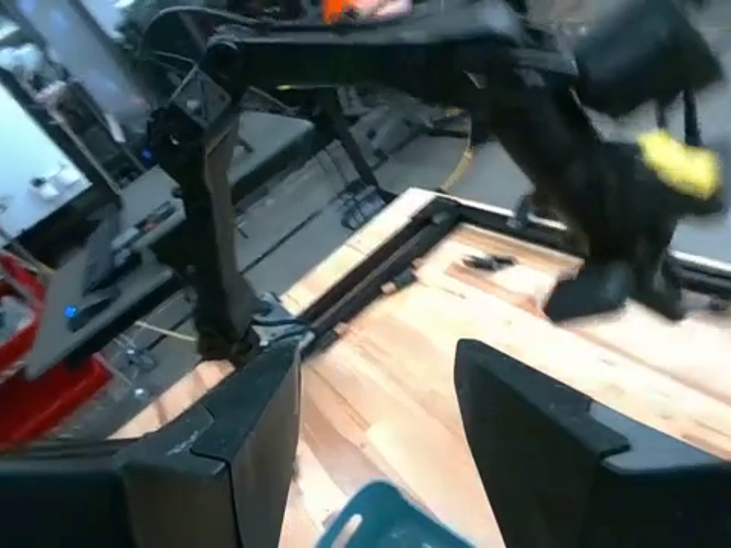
Which direction along the image's vertical axis must the gripper shift to point at the teal bin near (395, 525)?
down

Would moving the gripper 0.1 metres in its pointing direction leave it still before the teal bin near (395, 525)?
yes

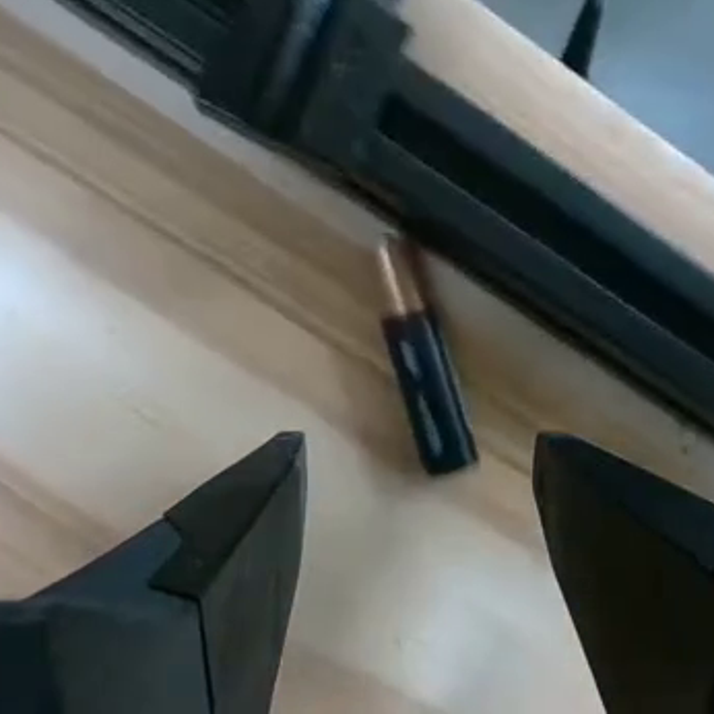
Which direction along the image's vertical axis must the gripper shift to point at the copper-and-black battery near (417, 351)?
up

Would moving the gripper 0.0089 metres in its pointing direction leave it still before the copper-and-black battery near (417, 351)?
yes

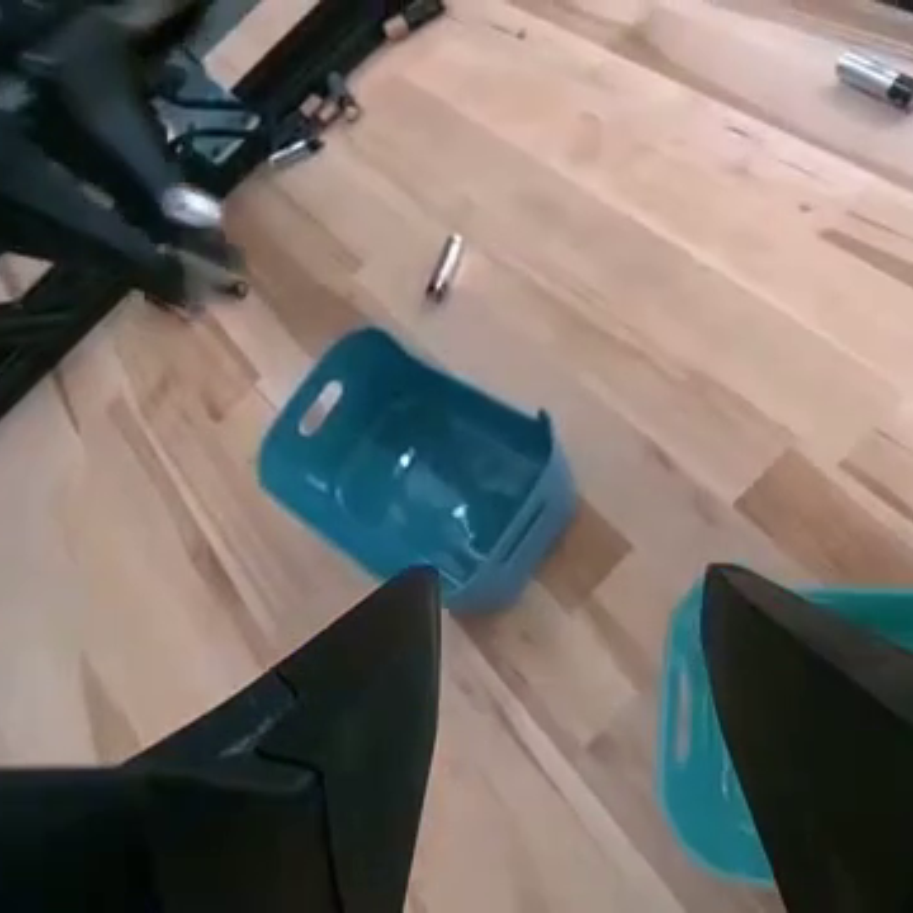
Which direction along the image's vertical axis must the gripper shift to point at the battery near (871, 74)?
up

Would moving the gripper 0.2 metres in its pointing direction leave it still before the teal bin near (407, 465)?
yes

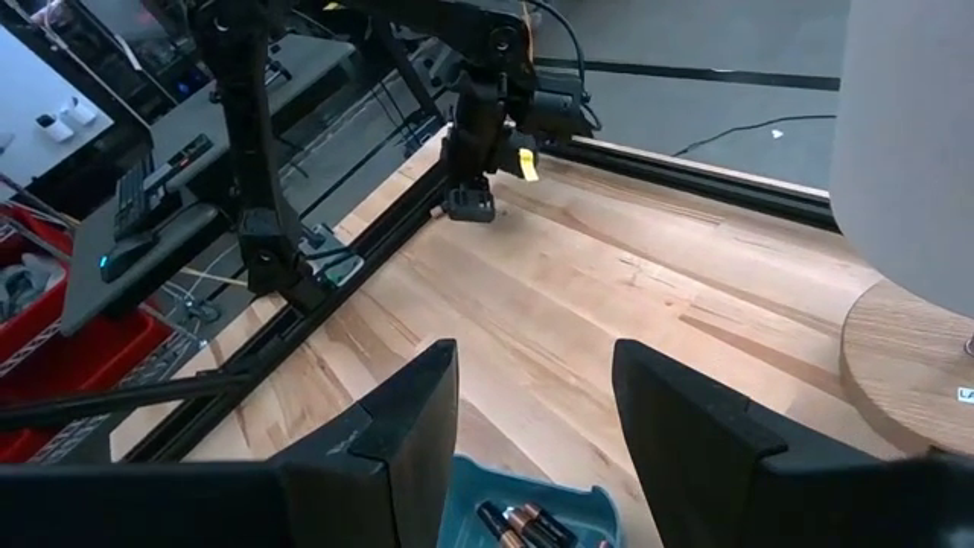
Which direction along the image's vertical axis must the gripper shift to point at the teal bin near (583, 510)?
down

Would moving the gripper 0.4 metres in its pointing direction leave it still before the teal bin near (583, 510)?
no

